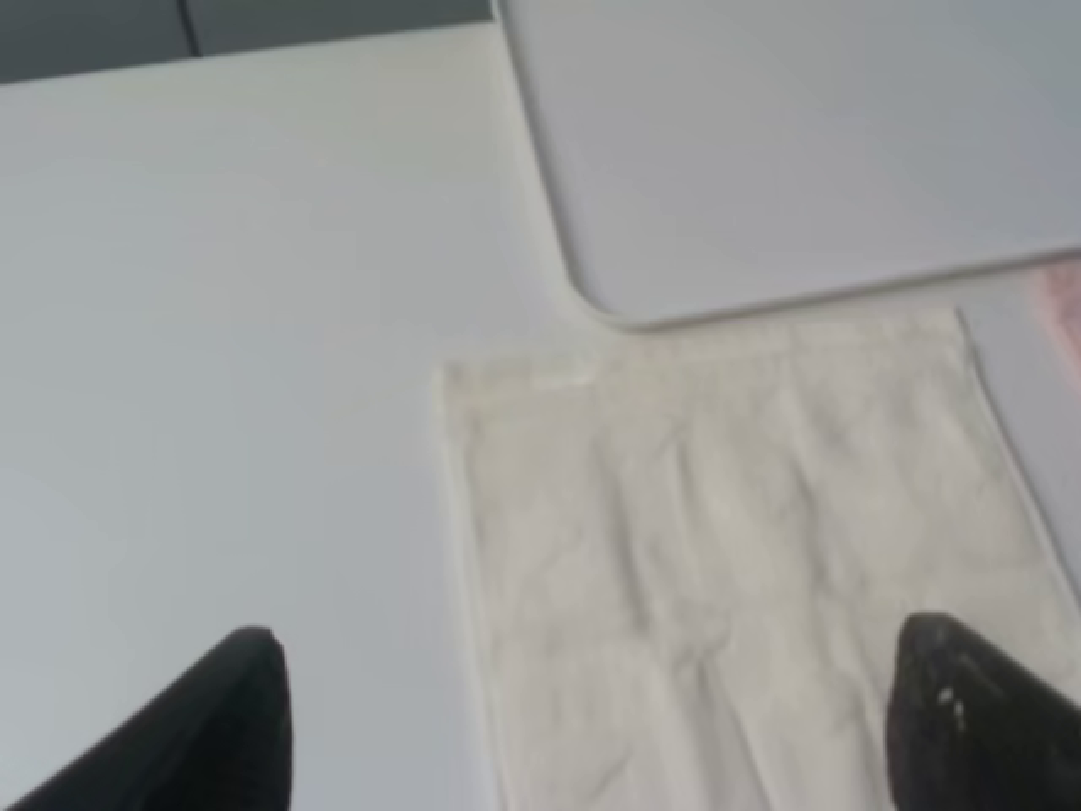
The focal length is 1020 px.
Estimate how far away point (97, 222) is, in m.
0.501
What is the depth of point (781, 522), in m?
0.443
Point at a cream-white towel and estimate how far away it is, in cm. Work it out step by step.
Position in the image: (711, 522)
Opposite edges: (475, 613), (1046, 540)
Apparent size = √((1046 − 475)² + (613 − 540)²) = 576 px
Real size ≈ 25.0 cm
Distance = focal length × real size ÷ apparent size = 1020 × 25.0 ÷ 576 = 44.3 cm
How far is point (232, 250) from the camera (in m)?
0.499
